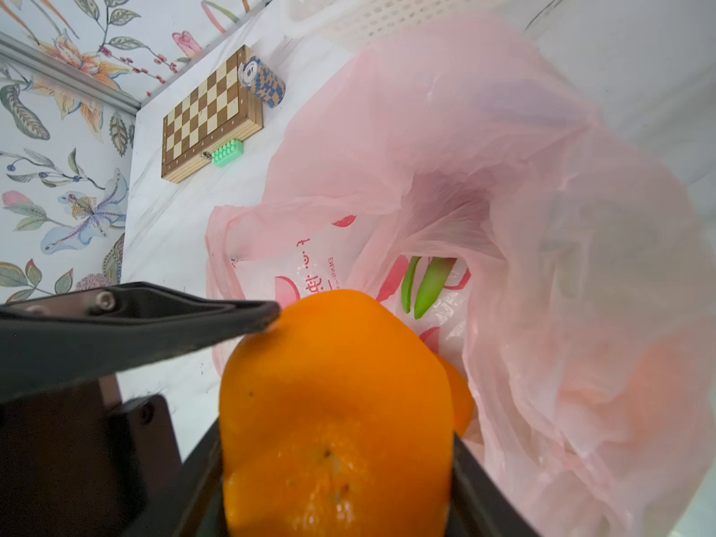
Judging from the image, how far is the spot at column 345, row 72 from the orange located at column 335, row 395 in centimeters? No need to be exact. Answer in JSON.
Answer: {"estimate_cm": 14}
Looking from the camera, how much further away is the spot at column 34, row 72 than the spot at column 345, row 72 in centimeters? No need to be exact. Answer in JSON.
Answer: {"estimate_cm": 40}
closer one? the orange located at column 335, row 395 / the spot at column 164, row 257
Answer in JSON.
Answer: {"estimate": "orange located at column 335, row 395"}
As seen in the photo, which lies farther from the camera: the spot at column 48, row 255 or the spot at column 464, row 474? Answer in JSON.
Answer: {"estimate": "spot at column 48, row 255"}
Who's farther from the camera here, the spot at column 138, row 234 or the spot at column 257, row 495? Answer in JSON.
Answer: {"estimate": "spot at column 138, row 234"}
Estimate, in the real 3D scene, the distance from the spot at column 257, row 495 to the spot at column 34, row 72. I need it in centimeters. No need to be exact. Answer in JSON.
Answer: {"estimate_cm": 92}
